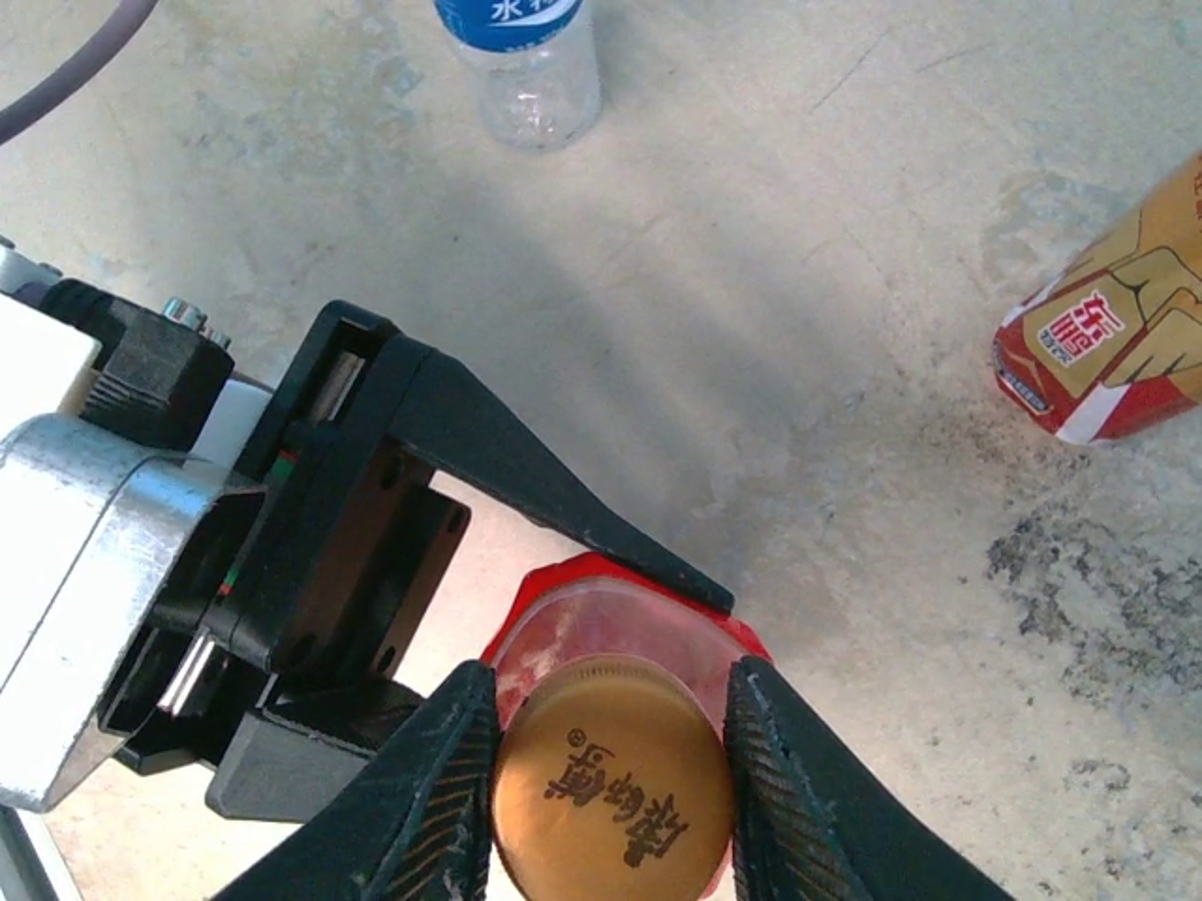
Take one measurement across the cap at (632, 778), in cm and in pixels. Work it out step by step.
Real span ≈ 2.8 cm
Edge pixels: (496, 778), (729, 778)
Apparent span = 729 − 496 = 233 px
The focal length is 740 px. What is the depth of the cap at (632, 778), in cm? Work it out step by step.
Depth = focal length × real span / apparent span = 740 × 2.8 / 233 = 8.9 cm
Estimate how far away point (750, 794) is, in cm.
8.2
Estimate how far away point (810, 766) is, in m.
0.065
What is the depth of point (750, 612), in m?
0.305
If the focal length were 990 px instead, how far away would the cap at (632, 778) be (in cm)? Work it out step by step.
Depth = focal length × real span / apparent span = 990 × 2.8 / 233 = 11.9 cm
